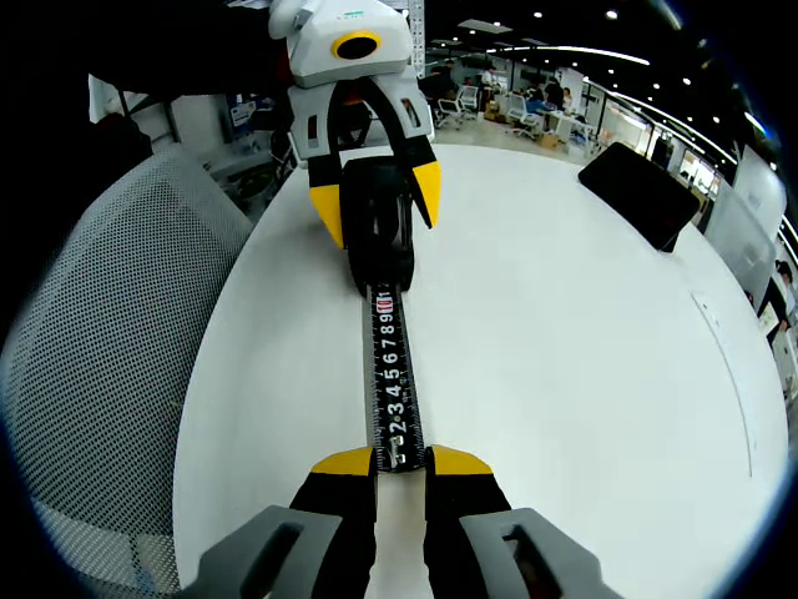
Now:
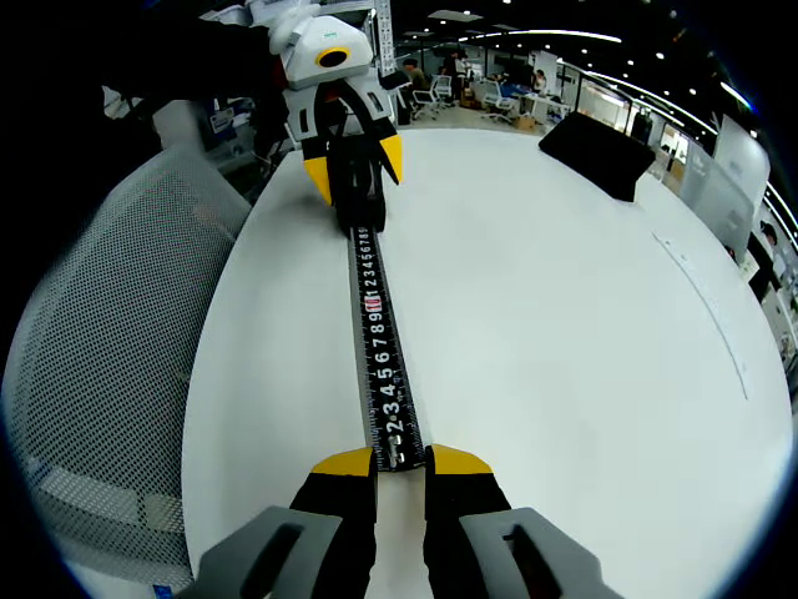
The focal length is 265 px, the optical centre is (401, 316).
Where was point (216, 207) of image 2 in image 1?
[213, 224]
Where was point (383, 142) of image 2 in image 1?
[416, 171]
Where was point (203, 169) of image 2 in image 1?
[201, 178]
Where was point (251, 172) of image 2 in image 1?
[266, 173]
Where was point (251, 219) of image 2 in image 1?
[252, 241]
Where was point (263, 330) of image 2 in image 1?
[255, 409]
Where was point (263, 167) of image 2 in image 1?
[280, 167]
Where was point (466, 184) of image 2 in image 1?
[505, 225]
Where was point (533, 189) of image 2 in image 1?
[576, 235]
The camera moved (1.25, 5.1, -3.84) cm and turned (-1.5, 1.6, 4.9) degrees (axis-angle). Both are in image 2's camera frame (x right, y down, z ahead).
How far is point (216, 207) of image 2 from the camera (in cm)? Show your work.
In image 1: (213, 224)
Lens distortion: too large to triangulate
Depth by eye ≈ 26.4 cm
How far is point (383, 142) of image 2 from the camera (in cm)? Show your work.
In image 1: (416, 171)
Lens distortion: too large to triangulate
Depth by eye ≈ 21.4 cm
